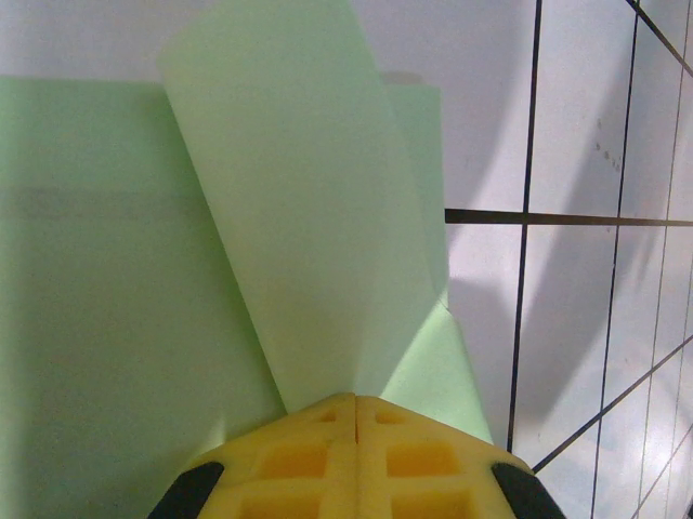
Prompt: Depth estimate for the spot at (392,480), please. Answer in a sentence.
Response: The range from the camera to the spot at (392,480) is 0.060 meters.

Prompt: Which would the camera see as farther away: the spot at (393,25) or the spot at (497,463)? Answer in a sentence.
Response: Ranking the spot at (393,25) and the spot at (497,463) by depth, the farther comes out as the spot at (393,25).

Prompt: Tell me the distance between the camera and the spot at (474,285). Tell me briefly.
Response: The spot at (474,285) is at a depth of 0.127 meters.

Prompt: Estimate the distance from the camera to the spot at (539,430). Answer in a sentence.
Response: The spot at (539,430) lies at roughly 0.170 meters from the camera.

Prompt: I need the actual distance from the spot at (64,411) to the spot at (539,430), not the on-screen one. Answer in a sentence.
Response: From the spot at (64,411) to the spot at (539,430) it is 0.168 meters.

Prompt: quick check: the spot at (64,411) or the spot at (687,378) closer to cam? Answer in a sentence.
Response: In the depth comparison of the spot at (64,411) and the spot at (687,378), the closer one is the spot at (64,411).

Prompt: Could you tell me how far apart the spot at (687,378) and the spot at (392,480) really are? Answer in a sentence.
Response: Measured point to point, the spot at (687,378) and the spot at (392,480) are 0.443 meters apart.

